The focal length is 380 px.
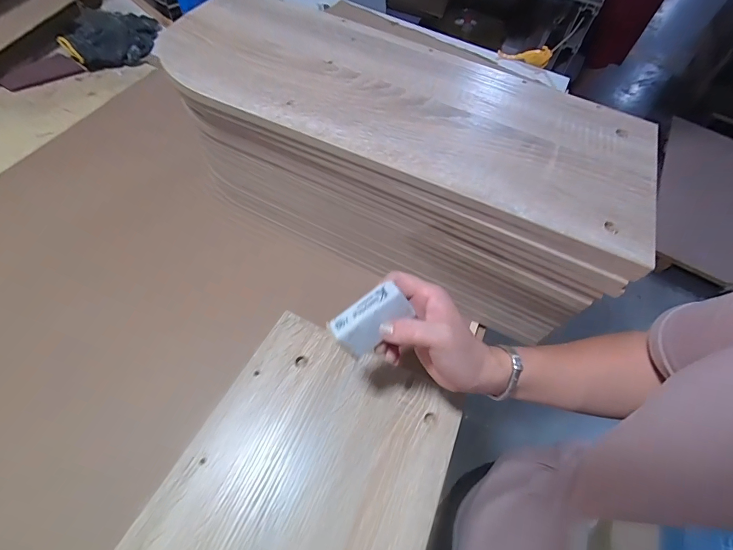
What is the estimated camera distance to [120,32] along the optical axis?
2.519 feet

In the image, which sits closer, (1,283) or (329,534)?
(329,534)

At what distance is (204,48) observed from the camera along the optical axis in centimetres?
45.0

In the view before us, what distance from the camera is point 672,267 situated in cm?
177.4

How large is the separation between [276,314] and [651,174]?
513 millimetres

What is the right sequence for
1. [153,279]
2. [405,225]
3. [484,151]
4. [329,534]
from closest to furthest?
[329,534] < [484,151] < [405,225] < [153,279]

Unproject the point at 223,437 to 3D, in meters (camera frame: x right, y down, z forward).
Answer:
(-0.145, 0.167, 0.395)

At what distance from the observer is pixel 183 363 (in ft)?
1.762

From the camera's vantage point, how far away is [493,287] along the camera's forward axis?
0.451 m

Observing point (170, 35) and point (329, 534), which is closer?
point (329, 534)

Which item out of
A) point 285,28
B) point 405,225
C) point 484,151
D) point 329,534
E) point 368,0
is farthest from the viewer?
point 368,0

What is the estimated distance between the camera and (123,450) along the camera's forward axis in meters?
0.462

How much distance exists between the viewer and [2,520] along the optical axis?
38.2cm

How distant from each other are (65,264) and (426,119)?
49.9 cm

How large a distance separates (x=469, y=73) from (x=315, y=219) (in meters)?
0.275

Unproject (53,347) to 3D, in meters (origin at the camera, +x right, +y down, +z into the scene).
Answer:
(-0.385, 0.089, 0.484)

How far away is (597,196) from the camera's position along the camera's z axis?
0.373 m

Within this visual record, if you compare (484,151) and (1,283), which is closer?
(484,151)

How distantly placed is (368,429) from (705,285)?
2.101 m

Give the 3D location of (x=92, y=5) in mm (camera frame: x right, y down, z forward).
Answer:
(-597, -589, 842)

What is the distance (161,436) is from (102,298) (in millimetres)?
200

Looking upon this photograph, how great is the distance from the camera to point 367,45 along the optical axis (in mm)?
491

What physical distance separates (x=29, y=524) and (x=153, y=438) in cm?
12.2
